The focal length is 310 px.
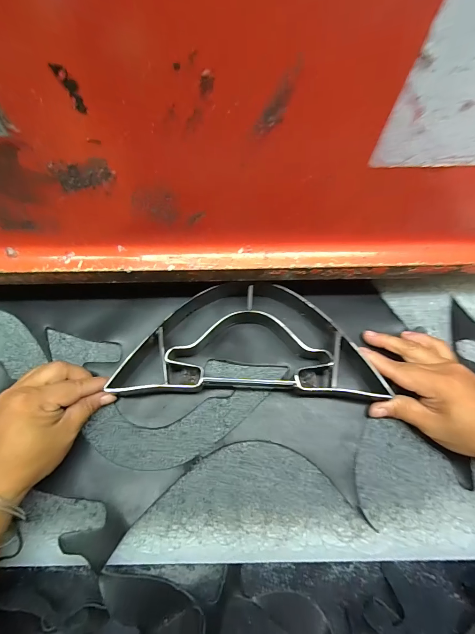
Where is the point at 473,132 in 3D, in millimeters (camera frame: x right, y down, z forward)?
(160, -125, 212)

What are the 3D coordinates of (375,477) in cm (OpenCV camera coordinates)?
(13.4, 15.6, 30.3)

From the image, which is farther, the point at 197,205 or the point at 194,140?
the point at 197,205

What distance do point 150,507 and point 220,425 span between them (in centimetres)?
9.5

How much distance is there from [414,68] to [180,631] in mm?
453

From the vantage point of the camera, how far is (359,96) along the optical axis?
19.3 centimetres

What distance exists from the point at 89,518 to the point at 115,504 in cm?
2.4

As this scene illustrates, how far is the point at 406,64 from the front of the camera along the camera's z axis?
174mm

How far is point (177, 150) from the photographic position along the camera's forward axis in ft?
0.720

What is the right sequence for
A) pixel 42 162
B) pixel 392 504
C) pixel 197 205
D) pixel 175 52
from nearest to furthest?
pixel 175 52, pixel 42 162, pixel 197 205, pixel 392 504

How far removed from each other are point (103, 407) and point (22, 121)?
24.8 centimetres

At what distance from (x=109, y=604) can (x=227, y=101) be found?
0.393 metres

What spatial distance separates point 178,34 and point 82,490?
1.156 feet

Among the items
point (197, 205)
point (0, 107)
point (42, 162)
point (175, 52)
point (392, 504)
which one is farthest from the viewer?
point (392, 504)

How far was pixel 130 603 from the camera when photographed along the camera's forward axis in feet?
0.899

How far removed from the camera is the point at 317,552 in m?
0.276

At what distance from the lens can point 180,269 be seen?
0.311 meters

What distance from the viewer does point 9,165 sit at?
0.226 meters

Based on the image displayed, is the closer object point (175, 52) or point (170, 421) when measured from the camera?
point (175, 52)

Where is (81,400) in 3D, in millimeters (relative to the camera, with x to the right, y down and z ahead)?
(-149, 80, 299)

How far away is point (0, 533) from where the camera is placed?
0.812 feet

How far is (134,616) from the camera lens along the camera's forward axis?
272 mm

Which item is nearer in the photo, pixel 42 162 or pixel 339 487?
pixel 42 162
